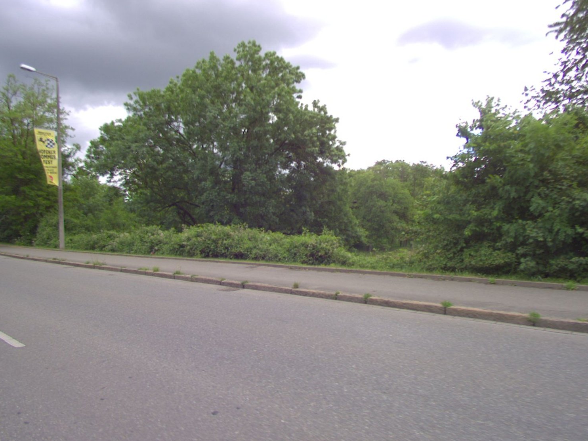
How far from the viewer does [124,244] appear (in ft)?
72.2

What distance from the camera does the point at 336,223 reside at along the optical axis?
1311 inches

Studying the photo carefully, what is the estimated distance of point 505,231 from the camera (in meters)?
9.54

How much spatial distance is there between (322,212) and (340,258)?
789 inches

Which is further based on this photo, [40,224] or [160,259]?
[40,224]

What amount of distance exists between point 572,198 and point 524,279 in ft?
6.10

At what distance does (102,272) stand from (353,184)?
74.7ft

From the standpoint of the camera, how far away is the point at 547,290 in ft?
23.4

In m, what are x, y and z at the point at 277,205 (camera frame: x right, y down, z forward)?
(-1.14, -1.02, 27.26)

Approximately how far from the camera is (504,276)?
850 cm

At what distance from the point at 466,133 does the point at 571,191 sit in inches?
113

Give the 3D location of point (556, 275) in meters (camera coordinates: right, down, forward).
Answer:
(5.56, 1.14, 8.53)

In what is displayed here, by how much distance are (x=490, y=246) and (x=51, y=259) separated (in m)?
18.6

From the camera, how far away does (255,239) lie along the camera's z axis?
51.1 feet

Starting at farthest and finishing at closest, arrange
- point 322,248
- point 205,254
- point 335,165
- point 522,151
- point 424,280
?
point 335,165
point 205,254
point 322,248
point 522,151
point 424,280

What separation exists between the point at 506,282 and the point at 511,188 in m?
2.26

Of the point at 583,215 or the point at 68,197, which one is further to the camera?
the point at 68,197

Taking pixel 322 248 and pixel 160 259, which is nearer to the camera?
pixel 322 248

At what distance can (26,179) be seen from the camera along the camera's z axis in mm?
32608

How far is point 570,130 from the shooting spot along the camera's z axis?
28.3 feet

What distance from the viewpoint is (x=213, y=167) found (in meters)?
26.3

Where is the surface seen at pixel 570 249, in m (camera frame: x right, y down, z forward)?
(5.87, 0.59, 8.57)

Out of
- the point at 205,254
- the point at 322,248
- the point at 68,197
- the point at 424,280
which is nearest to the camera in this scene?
the point at 424,280
